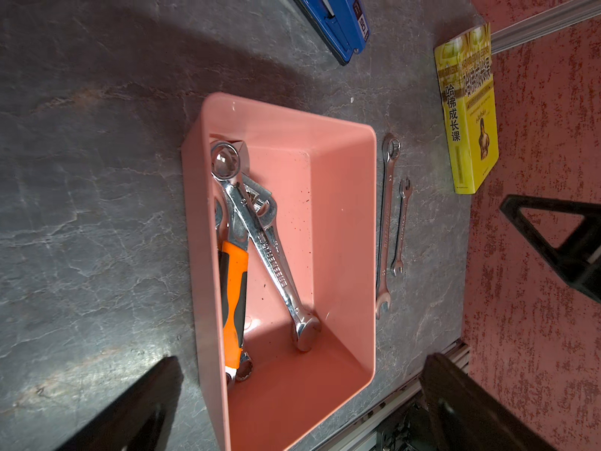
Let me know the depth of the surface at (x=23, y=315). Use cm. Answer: Depth: 16.1 cm.
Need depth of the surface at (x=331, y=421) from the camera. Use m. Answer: The depth is 0.356 m.
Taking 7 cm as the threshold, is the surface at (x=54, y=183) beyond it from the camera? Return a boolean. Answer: True
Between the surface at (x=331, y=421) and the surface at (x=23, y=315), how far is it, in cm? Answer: I'd say 35.7 cm.
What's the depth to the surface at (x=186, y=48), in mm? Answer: I'd say 207 mm.
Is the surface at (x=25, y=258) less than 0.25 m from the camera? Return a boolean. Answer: True
